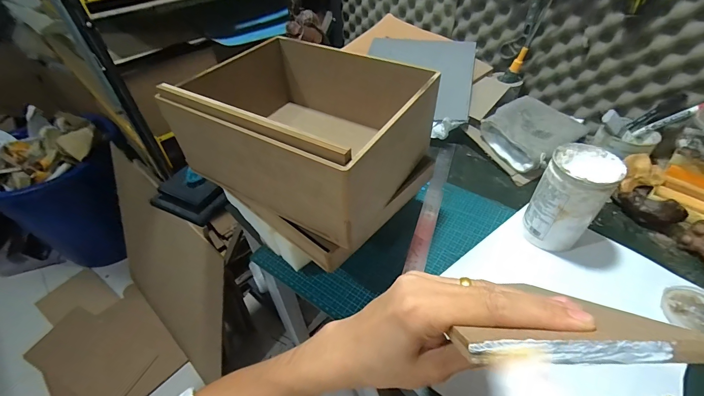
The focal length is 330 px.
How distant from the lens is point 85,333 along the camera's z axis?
49.25 inches

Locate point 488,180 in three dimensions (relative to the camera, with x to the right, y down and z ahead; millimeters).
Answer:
(235, -30, 562)

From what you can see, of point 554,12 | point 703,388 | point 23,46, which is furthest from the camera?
point 23,46

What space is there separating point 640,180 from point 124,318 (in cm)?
164.6

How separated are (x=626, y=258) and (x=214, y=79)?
1.935ft

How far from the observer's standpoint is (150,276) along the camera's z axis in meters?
1.215

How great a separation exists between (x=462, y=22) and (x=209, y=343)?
101.8cm

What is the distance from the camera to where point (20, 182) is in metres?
1.073

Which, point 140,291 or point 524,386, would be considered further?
point 140,291

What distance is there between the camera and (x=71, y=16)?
1.746 feet

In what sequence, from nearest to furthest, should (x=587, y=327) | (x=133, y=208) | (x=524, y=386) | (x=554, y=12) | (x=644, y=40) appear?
1. (x=524, y=386)
2. (x=587, y=327)
3. (x=644, y=40)
4. (x=554, y=12)
5. (x=133, y=208)

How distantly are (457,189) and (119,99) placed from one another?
668 millimetres

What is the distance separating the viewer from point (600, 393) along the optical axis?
0.330 metres

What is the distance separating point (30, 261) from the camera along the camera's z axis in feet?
4.395

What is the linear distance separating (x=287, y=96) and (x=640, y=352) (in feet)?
1.678

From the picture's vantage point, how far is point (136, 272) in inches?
49.13

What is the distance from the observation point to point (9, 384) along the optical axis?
116.4 centimetres

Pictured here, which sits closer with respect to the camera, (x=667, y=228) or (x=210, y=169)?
(x=210, y=169)

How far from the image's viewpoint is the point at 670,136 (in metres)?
0.546

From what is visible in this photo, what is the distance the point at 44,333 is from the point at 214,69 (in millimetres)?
1461

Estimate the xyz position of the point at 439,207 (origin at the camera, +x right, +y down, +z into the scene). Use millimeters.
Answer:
(139, 16, 519)

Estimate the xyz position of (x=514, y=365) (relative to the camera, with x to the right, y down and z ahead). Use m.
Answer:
(0.068, 0.070, 0.137)

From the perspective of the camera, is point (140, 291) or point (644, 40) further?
point (140, 291)
